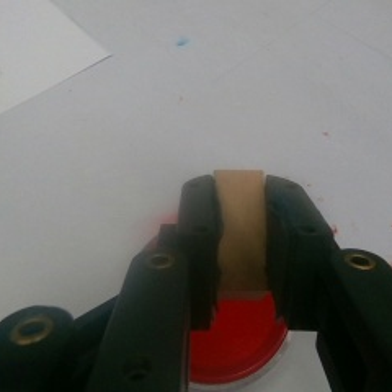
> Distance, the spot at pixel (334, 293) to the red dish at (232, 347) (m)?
0.098 meters
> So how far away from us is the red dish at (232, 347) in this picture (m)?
0.153 meters
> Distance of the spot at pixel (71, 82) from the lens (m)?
0.244 meters
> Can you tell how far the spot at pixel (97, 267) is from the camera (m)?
0.182 meters
